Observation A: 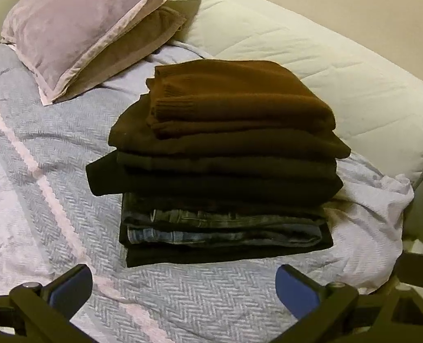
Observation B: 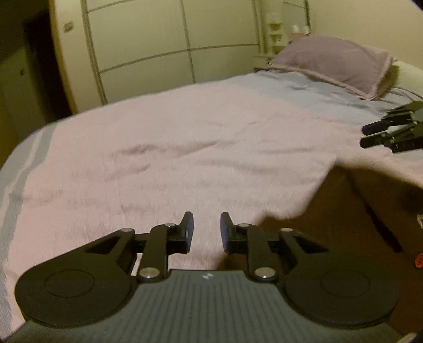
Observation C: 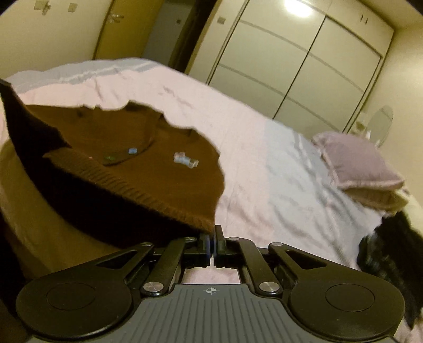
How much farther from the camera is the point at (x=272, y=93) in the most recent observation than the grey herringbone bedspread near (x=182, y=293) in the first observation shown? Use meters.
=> 1.364 meters.
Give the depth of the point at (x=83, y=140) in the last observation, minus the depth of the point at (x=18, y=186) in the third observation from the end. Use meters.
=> -0.208 meters.
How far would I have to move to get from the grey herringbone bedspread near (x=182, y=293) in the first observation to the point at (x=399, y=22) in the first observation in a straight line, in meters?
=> 0.711 meters.
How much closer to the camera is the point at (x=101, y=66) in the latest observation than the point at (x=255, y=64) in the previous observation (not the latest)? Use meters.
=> 0.849 meters.
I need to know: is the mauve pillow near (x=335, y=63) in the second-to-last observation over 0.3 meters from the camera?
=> Yes.
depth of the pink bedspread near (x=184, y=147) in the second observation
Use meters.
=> 0.396 meters.
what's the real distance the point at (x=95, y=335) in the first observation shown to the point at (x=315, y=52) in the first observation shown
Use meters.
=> 0.715 meters.
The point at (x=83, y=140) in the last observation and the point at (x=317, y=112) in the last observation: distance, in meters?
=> 2.013 meters.
